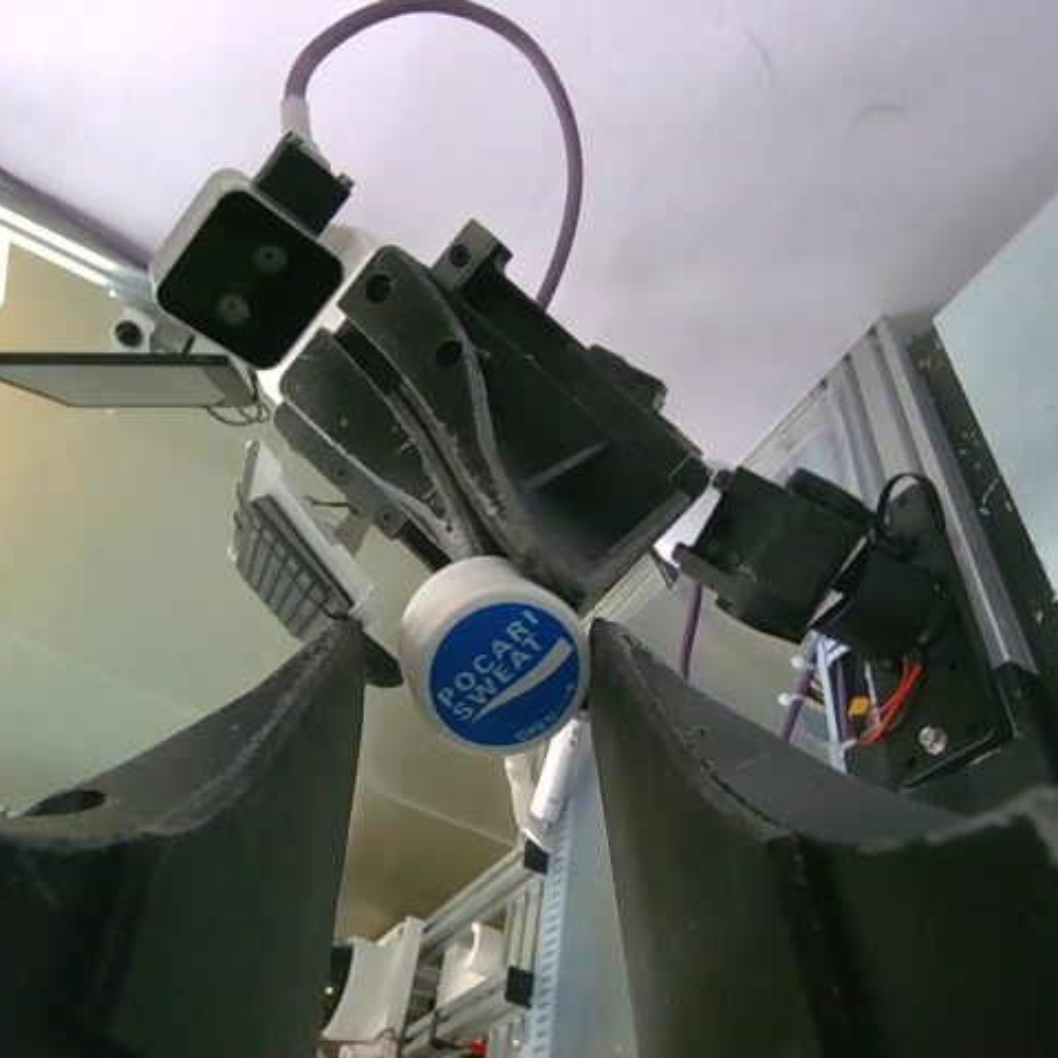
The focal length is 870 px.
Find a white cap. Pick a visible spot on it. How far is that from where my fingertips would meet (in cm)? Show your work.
Where the fingertips would meet: at (474, 631), depth ≈ 14.9 cm
White cap: at (494, 651), depth ≈ 13.9 cm
Ahead = object depth - fingertip depth = 13.9 - 14.9 = -1.0 cm
Right of the fingertips ≈ 0.3 cm
Down from the fingertips ≈ 0.2 cm
Straight-line distance = √(ahead² + right² + down²) = √((-1.0)² + 0.3² + 0.2²) = 1.1 cm
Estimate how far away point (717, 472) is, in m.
0.474
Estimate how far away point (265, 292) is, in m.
0.251
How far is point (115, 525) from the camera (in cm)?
105.1
